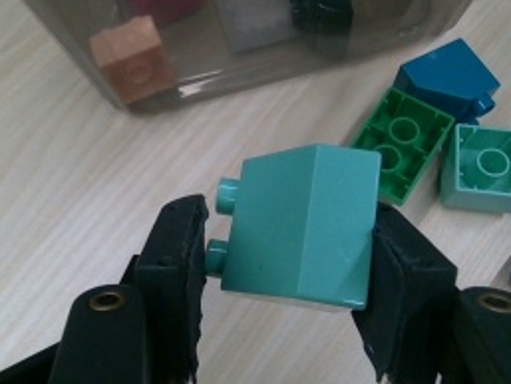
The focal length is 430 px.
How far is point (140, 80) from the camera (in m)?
0.199
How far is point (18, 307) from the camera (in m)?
0.200
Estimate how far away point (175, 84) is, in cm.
20.9
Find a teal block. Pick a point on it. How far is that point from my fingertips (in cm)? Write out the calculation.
Where the fingertips would meet: at (277, 235), depth ≈ 11.2 cm
Teal block: at (488, 174), depth ≈ 17.9 cm
Ahead = object depth - fingertip depth = 17.9 - 11.2 = 6.7 cm
Right of the fingertips ≈ 9.4 cm
Down from the fingertips ≈ -2.2 cm
Distance = sqrt(ahead^2 + right^2 + down^2) = sqrt(6.7^2 + 9.4^2 + (-2.2)^2) = 11.8 cm
